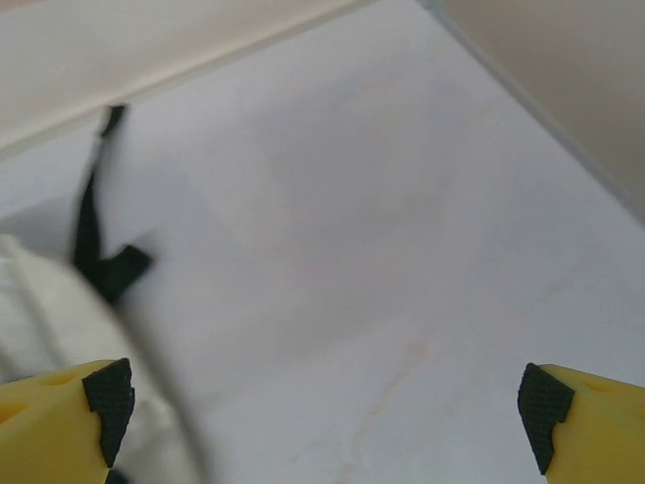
| Euclidean the black strap at <93, 237>–the spot at <307, 271> | 208 mm |
| which nearer the spot at <427, 19> vs the black strap at <93, 237> | the black strap at <93, 237> |
| nearest pick (the spot at <241, 67>, the spot at <307, 271>) | the spot at <307, 271> |
| the spot at <114, 301> depth (from camera) | 339 mm |
